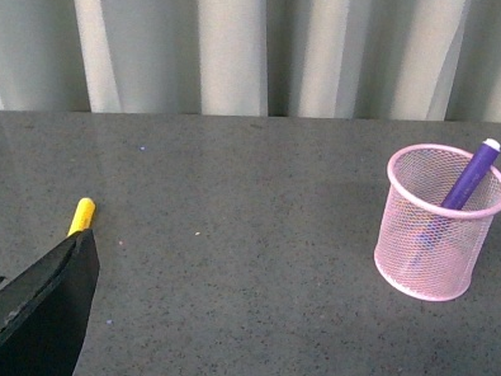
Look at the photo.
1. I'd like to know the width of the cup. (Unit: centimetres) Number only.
7.7
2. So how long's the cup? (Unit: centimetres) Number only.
12.7
